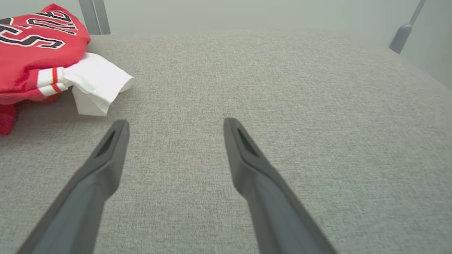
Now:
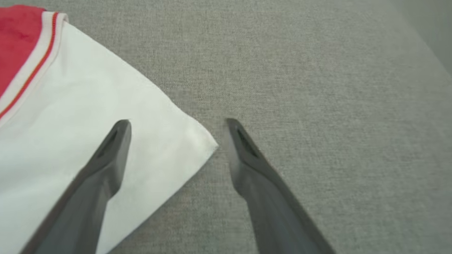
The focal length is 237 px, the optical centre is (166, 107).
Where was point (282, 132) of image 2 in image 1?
[344, 132]
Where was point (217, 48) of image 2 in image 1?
[285, 88]
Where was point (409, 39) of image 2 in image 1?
[424, 80]
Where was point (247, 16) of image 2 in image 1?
[300, 71]
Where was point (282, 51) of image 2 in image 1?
[330, 89]
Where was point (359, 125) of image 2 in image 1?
[398, 129]
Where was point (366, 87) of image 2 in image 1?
[397, 108]
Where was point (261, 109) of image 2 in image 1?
[326, 120]
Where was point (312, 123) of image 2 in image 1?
[364, 128]
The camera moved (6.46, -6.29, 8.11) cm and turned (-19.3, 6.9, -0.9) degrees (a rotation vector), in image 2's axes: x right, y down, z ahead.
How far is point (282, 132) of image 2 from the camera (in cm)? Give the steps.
Same point in image 1: (344, 132)
Lens distortion: small
Corrected for the turn = (344, 132) rotated by (19.3, -6.9, 0.9) degrees = (306, 55)
Disparity in y = 55 - 132 = -77 px
Pixels from centre = 55 - 107 = -52 px
Depth = (focal length * move down - pixels from centre * move ahead) / disparity = (237 * (-6.29) - (-52) * 8.11) / (-77) = (-1490.73 - (-421.72)) / (-77) = -1069.01 / (-77) = 13.9 cm
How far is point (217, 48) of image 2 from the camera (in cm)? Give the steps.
Same point in image 1: (285, 88)
Lens distortion: small
Corrected for the turn = (285, 88) rotated by (19.3, -6.9, 0.9) degrees = (260, 7)
Disparity in x = 260 - 217 = 43 px
Pixels from centre = 260 - 166 = 94 px
Depth = (focal length * move right - pixels from centre * move ahead) / disparity = (237 * 6.46 - 94 * 8.11) / 43 = (1531.02 - 762.34) / 43 = 768.68 / 43 = 17.9 cm
